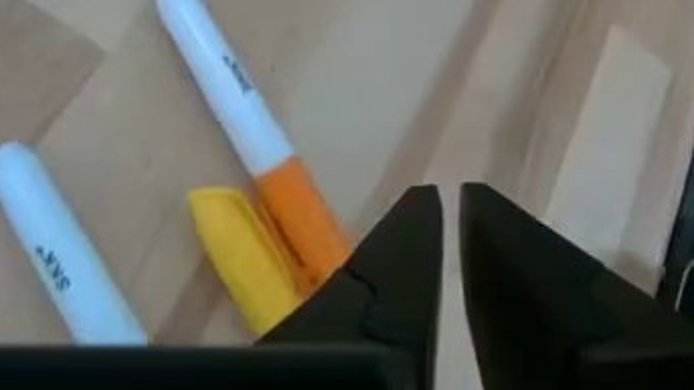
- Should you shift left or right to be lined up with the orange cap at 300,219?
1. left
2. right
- 1
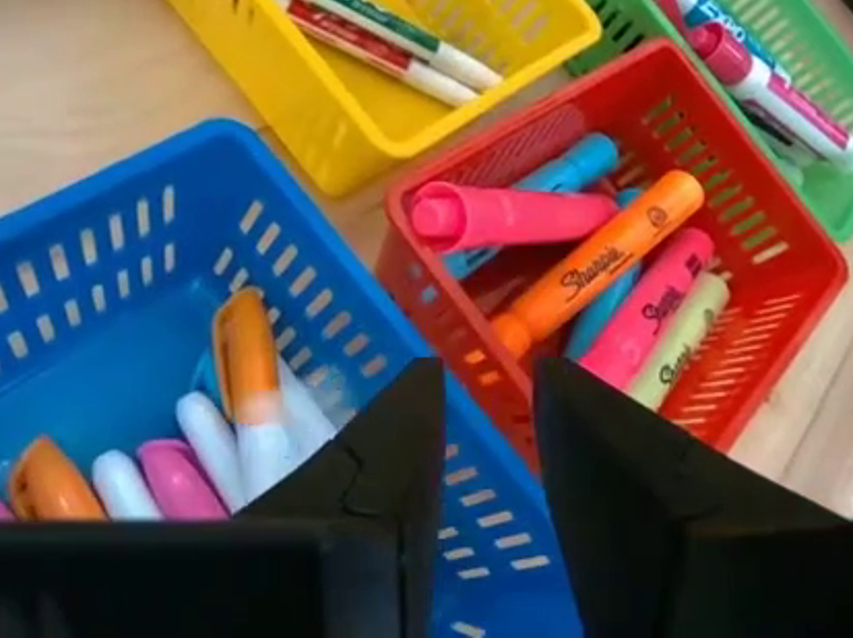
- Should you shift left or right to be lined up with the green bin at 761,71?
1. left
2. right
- 2
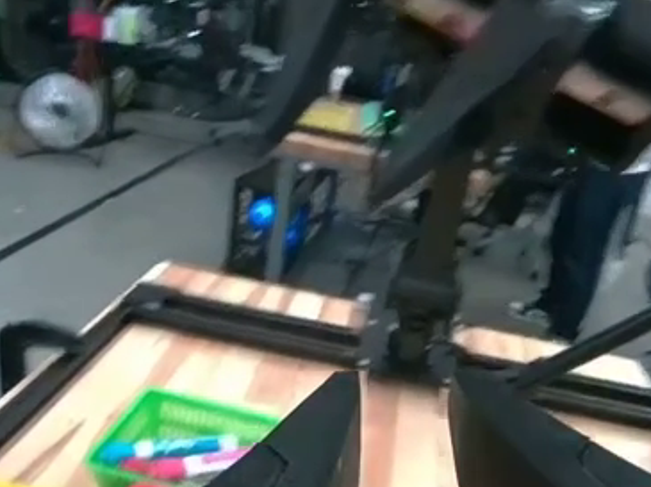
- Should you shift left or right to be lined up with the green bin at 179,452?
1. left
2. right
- 1
